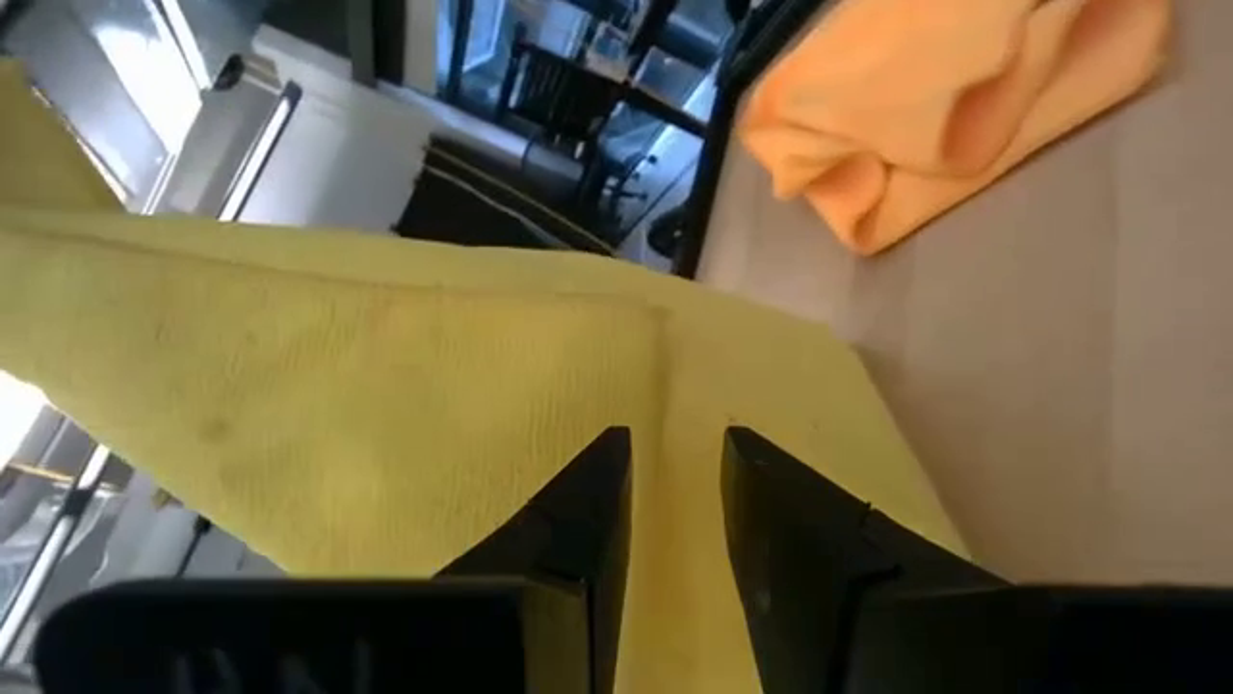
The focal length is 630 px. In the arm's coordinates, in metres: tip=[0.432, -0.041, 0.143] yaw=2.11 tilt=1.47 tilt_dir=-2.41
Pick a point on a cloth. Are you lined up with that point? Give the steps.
Cloth: pixel (921, 89)
Spot straight below the gripper: (1225, 682)
Gap right in the picture ≈ 0.083 m, after correcting for the viewing angle (in raw pixels, the point is left of the landing spot)
Gap up in the picture ≈ 0.257 m
Picture right, in the arm's axes = (cos(yaw), sin(yaw)) = (cos(2.11), sin(2.11)) = (-0.513, 0.858)
Picture up, in the arm's axes = (-sin(yaw), cos(yaw)) = (-0.858, -0.513)
Move = gap right × picture right + gap up × picture up = 0.083 × (-0.513, 0.858) + 0.257 × (-0.858, -0.513) = (-0.263, -0.061) m
Goal = tip + move = (0.432, -0.041) + (-0.263, -0.061) = (0.169, -0.102) m
Length of the move = √((-0.263)² + (-0.061)²) = 0.270 m
Lined up (within 0.02 m)? 0.270 ≥ 0.02, so no
